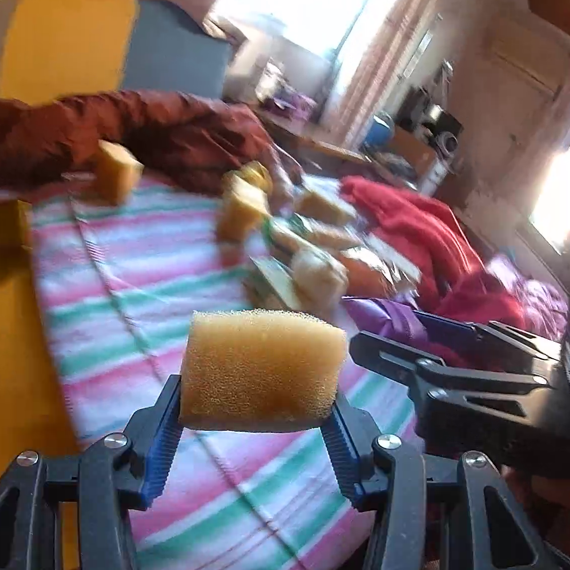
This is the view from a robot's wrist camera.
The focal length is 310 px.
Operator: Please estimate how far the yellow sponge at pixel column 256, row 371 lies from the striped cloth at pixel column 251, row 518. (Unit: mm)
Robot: 129
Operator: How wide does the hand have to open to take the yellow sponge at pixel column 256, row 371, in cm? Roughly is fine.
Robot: 5
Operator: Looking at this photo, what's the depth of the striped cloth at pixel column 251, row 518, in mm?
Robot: 155
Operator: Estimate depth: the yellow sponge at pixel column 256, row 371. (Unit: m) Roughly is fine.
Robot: 0.09
